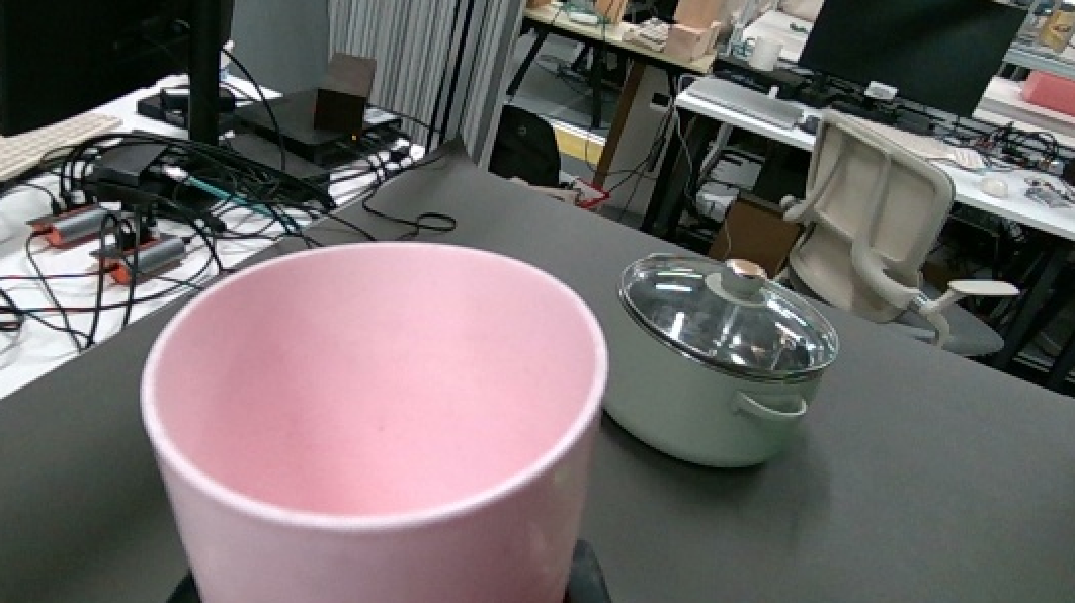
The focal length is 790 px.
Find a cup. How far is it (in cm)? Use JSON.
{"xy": [371, 413], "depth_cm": 16.0}
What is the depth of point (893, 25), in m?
2.299
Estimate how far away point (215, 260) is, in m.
0.977
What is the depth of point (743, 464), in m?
0.832
